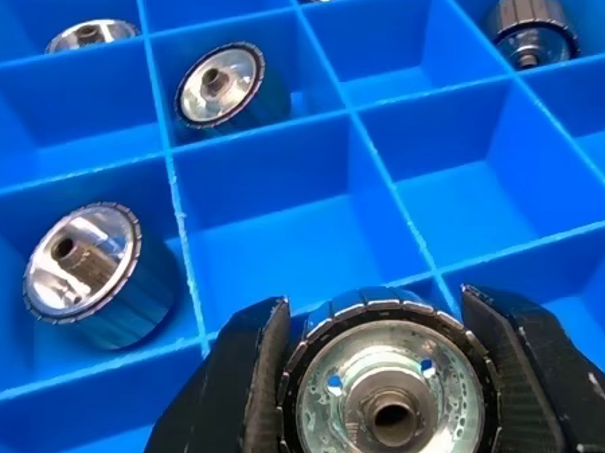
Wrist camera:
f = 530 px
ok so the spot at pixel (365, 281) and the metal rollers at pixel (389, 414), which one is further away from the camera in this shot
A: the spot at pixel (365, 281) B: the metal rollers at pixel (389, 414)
A
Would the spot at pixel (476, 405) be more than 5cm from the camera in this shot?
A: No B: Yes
B
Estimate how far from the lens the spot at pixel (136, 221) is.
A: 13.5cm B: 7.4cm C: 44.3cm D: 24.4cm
A
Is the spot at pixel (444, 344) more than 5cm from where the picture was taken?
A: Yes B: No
A
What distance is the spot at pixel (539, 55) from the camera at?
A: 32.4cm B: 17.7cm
B
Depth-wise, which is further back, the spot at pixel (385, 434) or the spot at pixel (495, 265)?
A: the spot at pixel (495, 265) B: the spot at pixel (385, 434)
A
